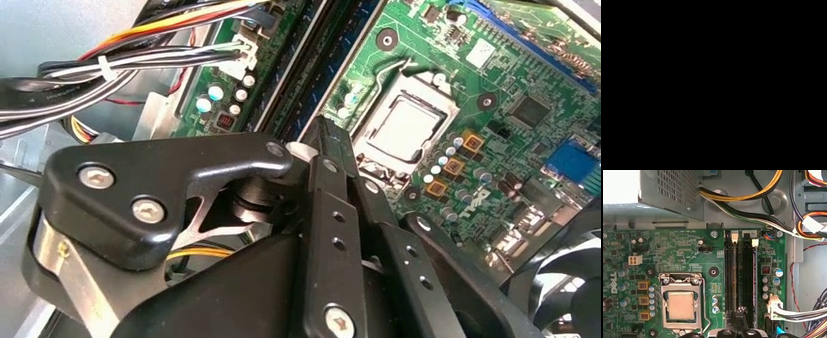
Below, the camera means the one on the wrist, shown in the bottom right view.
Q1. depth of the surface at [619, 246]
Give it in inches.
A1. 9.2 inches

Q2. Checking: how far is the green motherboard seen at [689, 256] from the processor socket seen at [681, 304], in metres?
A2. 0.055 metres

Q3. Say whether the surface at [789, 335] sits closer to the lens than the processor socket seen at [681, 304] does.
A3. yes

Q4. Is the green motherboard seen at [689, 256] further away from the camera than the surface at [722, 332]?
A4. yes

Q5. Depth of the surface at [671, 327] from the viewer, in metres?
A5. 0.231 metres

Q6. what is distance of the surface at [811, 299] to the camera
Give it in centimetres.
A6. 23.0 centimetres

